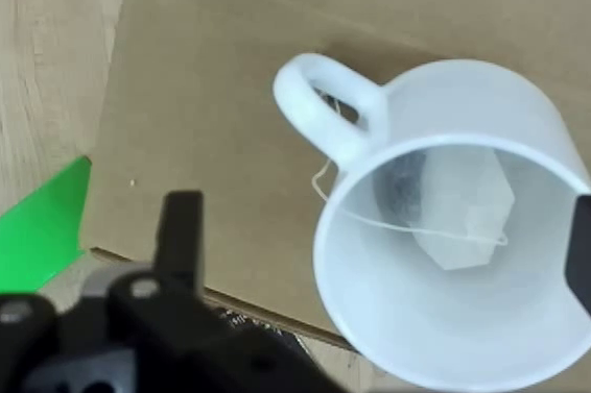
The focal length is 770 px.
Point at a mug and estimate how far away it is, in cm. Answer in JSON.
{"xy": [481, 329], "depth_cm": 23.3}
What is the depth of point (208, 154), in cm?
30.9
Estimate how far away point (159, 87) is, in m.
0.30
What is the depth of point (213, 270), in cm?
32.7
